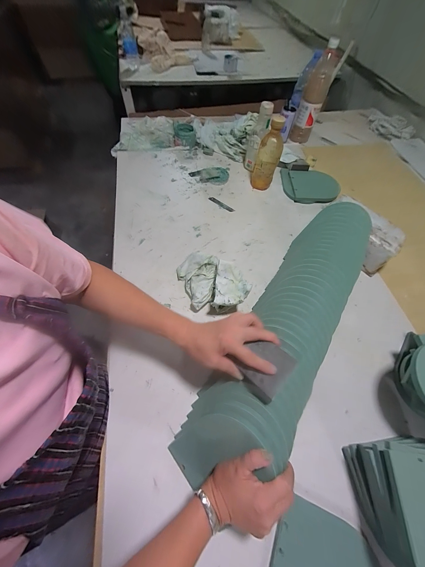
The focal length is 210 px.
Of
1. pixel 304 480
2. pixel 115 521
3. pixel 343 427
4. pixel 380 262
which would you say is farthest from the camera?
pixel 380 262

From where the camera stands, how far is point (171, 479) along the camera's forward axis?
369 mm

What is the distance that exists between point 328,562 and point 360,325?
44.1 centimetres

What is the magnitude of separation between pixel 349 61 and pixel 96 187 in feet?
6.761

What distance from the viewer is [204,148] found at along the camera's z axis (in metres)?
0.850

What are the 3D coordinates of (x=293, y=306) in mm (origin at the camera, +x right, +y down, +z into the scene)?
(161, 46, 415)

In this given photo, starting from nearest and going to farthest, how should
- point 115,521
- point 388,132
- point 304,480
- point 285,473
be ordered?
point 285,473, point 115,521, point 304,480, point 388,132

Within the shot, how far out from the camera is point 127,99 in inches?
50.65

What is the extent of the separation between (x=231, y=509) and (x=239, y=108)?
1338 mm

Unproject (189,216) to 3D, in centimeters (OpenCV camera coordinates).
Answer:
(-7.4, -22.0, 68.0)

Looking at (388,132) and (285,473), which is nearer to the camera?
(285,473)

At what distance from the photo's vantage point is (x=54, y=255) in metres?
0.264

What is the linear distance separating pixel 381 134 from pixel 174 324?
1.437 m

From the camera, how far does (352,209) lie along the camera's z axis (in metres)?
0.539

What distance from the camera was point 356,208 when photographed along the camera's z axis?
54.2 centimetres

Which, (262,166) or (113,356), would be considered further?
(262,166)

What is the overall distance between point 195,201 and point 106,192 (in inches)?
63.29

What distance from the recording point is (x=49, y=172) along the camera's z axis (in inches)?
67.71

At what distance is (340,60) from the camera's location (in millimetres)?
1270

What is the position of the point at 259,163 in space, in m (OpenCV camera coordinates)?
(0.158, -0.403, 0.701)

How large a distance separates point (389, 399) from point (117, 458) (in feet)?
1.888

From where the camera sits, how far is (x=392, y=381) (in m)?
0.478

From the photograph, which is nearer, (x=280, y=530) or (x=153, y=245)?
(x=280, y=530)
